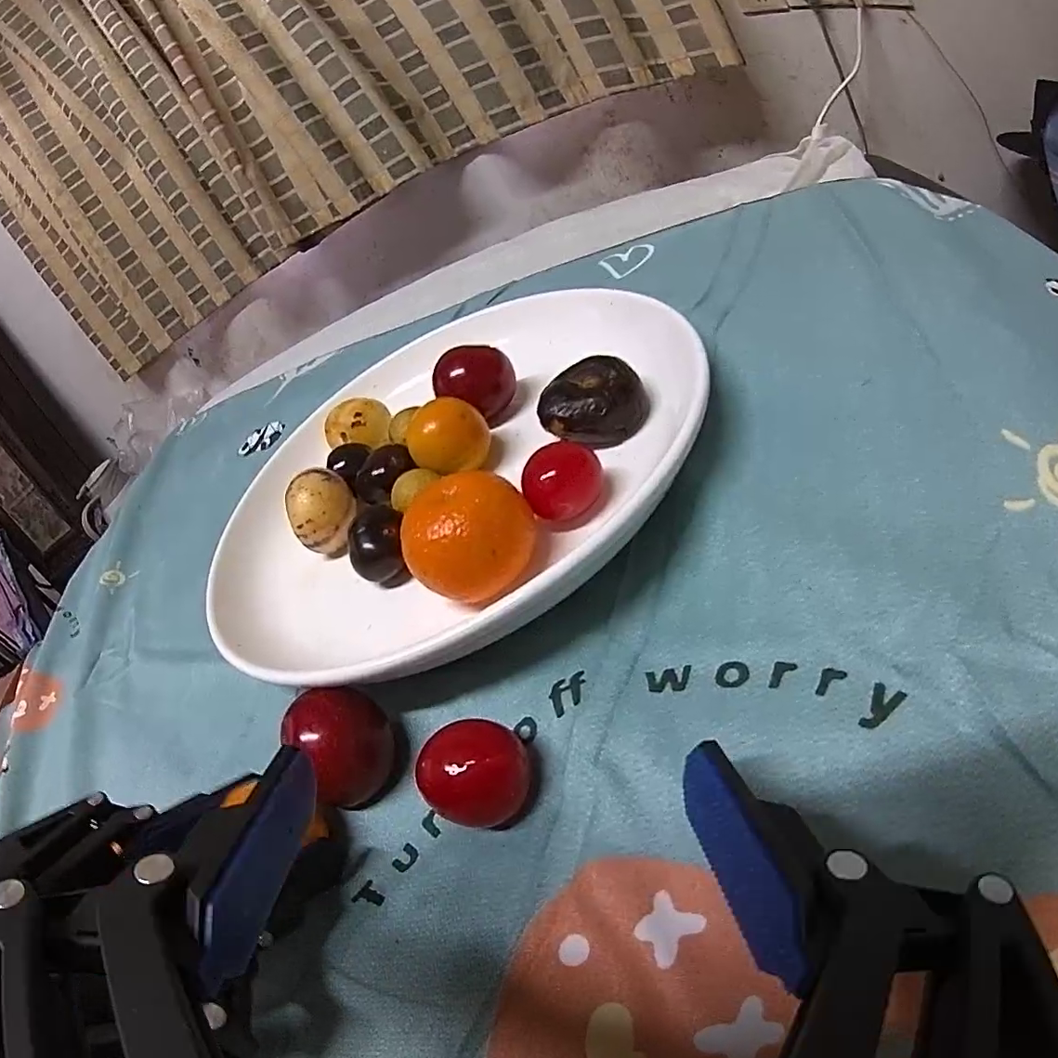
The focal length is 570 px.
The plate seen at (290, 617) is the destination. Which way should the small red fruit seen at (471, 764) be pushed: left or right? Left.
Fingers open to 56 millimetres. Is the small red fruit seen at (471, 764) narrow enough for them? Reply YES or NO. YES.
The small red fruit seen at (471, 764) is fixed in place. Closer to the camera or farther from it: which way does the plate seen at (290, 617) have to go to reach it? Closer.
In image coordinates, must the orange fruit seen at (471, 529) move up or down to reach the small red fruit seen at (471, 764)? Down.
